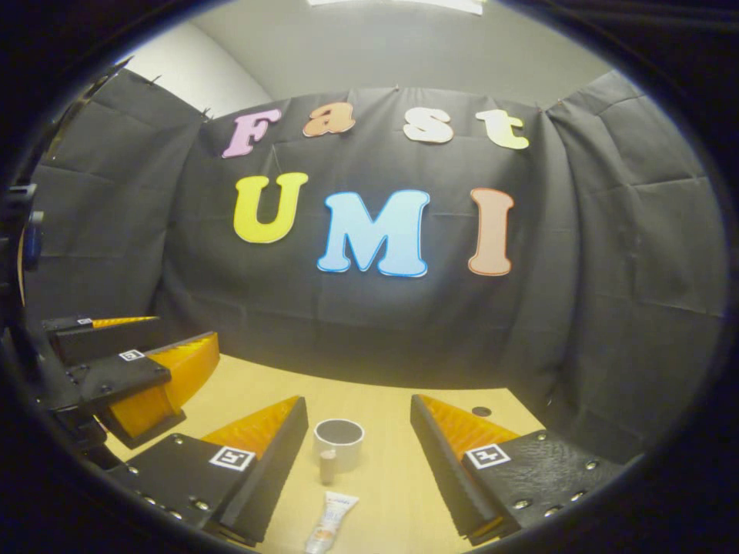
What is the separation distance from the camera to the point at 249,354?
844mm

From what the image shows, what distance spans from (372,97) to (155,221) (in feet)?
4.12

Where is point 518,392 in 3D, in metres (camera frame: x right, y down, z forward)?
(0.518, 0.445, 0.651)

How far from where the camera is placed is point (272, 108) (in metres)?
0.93

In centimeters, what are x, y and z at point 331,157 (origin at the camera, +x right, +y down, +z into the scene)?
(-15.3, -56.1, 90.6)

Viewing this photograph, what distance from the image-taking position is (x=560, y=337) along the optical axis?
2.075 feet

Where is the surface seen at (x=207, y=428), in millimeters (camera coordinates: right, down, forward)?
(-318, 336, 317)

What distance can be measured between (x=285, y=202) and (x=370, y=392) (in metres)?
0.83

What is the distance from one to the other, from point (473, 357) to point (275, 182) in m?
1.08

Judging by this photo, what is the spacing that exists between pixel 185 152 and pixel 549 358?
1.98m

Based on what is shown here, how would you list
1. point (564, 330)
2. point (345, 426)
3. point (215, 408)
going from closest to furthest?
point (345, 426) < point (215, 408) < point (564, 330)

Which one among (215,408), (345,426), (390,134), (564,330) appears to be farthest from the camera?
(390,134)

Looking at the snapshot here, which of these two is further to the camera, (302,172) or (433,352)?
(302,172)

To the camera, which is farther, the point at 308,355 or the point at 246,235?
the point at 246,235

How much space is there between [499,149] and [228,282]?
1.26 m

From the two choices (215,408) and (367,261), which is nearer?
(215,408)

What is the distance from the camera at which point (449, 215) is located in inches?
30.33

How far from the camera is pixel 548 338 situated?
2.121ft

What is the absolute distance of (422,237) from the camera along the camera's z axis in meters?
0.78

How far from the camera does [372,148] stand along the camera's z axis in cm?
87.8

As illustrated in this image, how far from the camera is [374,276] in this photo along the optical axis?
79.7cm

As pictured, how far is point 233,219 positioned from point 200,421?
86.7cm

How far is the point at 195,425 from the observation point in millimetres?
310
